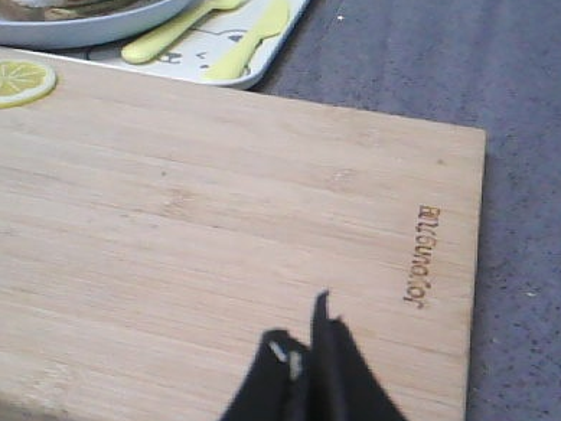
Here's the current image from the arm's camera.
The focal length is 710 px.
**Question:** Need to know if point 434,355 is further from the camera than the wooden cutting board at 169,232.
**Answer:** No.

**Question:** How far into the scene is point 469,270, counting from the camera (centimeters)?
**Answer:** Somewhere near 31.2 cm.

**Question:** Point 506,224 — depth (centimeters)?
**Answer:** That's 36.6 cm.

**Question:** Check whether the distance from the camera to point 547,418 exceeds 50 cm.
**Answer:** No.

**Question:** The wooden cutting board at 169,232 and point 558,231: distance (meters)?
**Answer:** Roughly 0.196 m in a straight line.

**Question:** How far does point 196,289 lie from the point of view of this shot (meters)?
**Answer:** 0.298 m, roughly.

